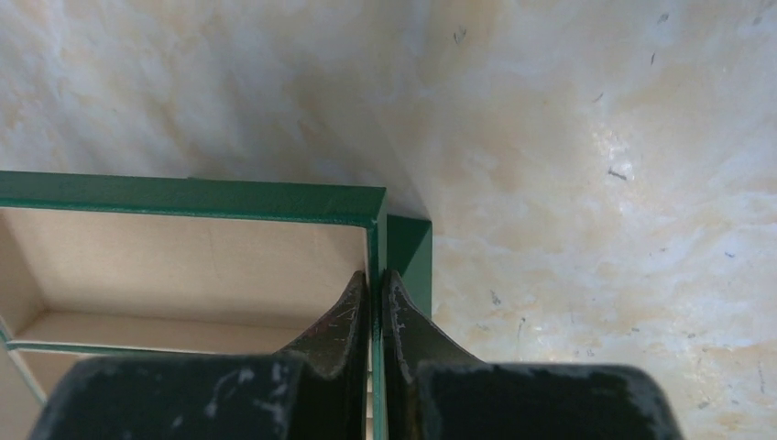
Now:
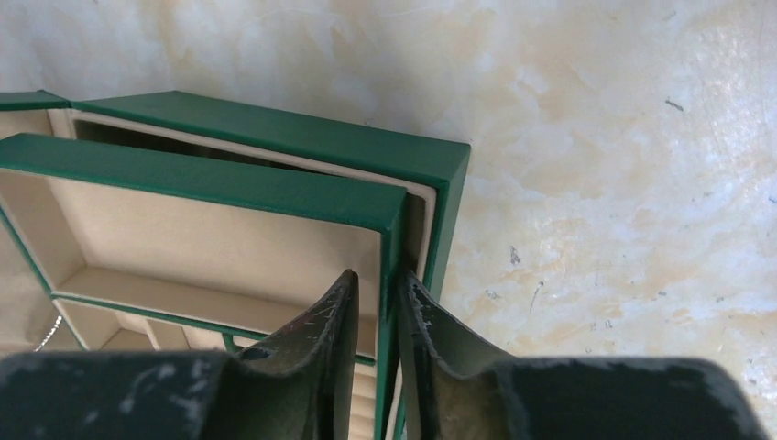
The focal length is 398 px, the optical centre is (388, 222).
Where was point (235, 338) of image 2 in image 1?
hidden
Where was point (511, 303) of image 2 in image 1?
[500, 334]
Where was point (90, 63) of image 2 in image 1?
[123, 156]
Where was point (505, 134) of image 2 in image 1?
[465, 202]
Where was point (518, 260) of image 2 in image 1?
[499, 301]
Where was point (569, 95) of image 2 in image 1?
[516, 169]
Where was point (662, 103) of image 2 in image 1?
[605, 173]
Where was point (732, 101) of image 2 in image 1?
[673, 170]
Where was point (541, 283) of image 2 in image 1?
[523, 319]
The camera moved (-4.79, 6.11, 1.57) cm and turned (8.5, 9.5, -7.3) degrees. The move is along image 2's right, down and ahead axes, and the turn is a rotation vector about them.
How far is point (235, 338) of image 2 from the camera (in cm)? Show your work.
Match in image 1: hidden, so can't triangulate
Depth ≈ 16.7 cm
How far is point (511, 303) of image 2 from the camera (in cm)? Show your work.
Match in image 1: (500, 334)
Lens distortion: small
Corrected for the turn = (500, 334) rotated by (-8.5, -9.5, 7.3) degrees = (417, 406)
Shift in y = 406 − 303 = 103 px
Pixels from centre = 406 − 222 = 184 px
Depth = (focal length × move down − pixels from centre × move ahead) ÷ shift = (398 × 6.11 − 184 × 1.57) ÷ 103 = (2431.78 − 288.88) ÷ 103 = 2142.9 ÷ 103 = 20.8 cm
